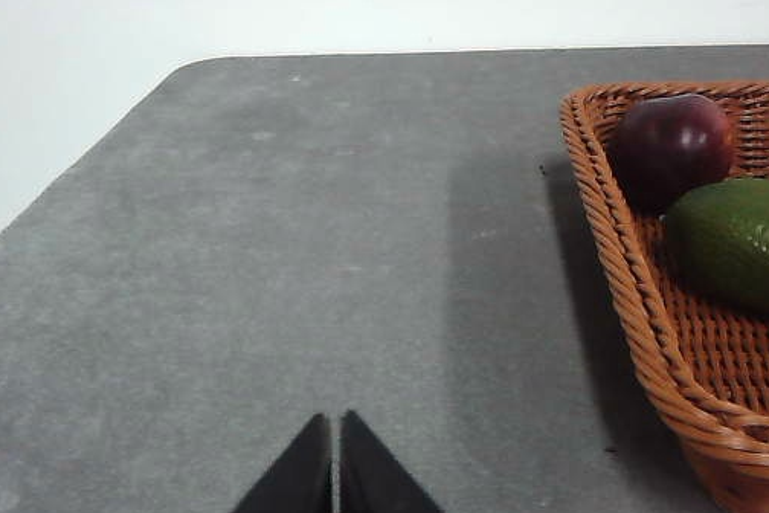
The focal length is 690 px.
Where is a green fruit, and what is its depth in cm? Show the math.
Pixel: (737, 234)
Opposite edges: (739, 179), (739, 304)
Size in pixels = 304 - 179 = 125 px
Real size ~ 5.5 cm
Depth = focal length * real size / size in pixels = 690 * 5.5 / 125 = 30.4 cm
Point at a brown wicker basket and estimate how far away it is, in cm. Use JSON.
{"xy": [727, 376], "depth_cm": 27.4}
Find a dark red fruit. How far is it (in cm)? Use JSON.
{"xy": [669, 150], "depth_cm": 35.4}
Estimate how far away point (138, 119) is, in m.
0.613
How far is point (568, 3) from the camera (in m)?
0.664
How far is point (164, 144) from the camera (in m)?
0.547
